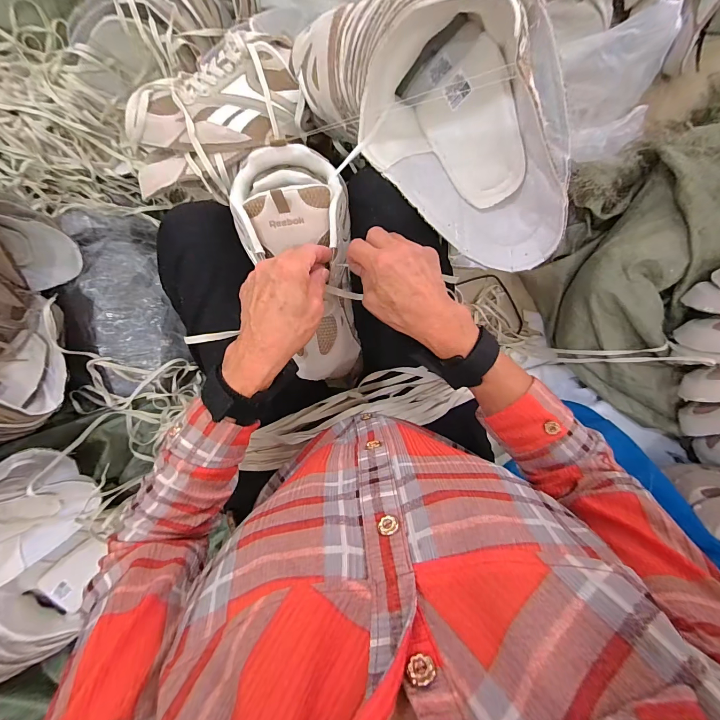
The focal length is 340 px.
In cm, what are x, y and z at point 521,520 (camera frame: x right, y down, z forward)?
(8.9, 8.8, 18.7)

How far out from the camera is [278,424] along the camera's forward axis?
40.9cm

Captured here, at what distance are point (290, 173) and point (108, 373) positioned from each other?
1.684ft

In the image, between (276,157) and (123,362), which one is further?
(123,362)

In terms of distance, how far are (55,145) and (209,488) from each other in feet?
2.27

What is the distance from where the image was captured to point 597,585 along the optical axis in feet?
0.51

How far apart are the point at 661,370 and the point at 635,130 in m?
0.47

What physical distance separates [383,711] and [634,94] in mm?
1004

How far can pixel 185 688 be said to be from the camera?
5.78 inches

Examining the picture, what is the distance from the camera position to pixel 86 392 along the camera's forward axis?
639 millimetres

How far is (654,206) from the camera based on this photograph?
605mm

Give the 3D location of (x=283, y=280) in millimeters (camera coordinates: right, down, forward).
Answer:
(-61, -63, 270)

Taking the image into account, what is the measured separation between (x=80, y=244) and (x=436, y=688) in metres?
0.79

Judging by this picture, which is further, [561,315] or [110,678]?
[561,315]

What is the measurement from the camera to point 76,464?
23.01 inches

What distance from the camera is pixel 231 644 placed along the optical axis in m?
0.15

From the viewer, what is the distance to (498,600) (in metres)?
0.16

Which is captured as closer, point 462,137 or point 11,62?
point 462,137

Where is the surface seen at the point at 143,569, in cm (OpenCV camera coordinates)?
(-15.4, 14.9, 24.1)

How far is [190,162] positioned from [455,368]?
15.51 inches

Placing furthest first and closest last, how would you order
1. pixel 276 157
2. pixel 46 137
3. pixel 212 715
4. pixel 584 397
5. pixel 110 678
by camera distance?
pixel 584 397 → pixel 46 137 → pixel 276 157 → pixel 110 678 → pixel 212 715

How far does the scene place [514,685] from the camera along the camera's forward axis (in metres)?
0.14

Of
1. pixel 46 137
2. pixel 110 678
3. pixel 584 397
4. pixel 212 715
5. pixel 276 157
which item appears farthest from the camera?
pixel 584 397
